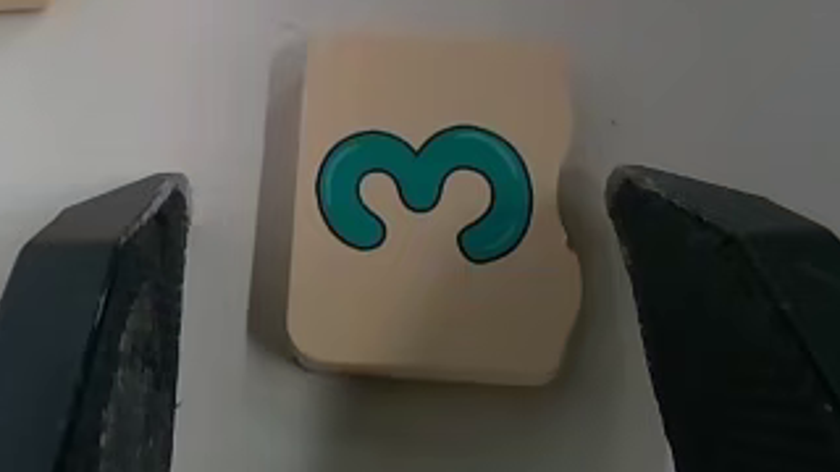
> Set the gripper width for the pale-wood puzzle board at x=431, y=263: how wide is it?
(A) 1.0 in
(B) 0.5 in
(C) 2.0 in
(A) 1.0 in
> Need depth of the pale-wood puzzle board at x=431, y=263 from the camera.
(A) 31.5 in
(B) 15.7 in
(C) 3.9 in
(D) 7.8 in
(C) 3.9 in
